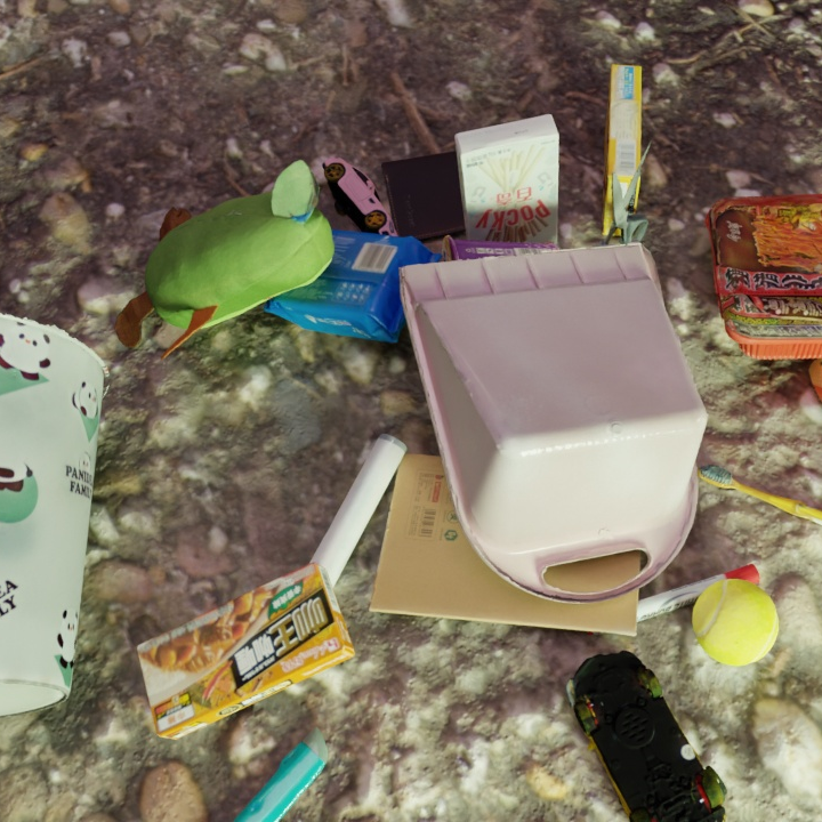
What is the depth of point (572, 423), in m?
0.768
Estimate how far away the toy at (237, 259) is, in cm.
90.7
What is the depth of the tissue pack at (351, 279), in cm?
93.0
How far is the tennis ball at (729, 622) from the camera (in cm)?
80.1
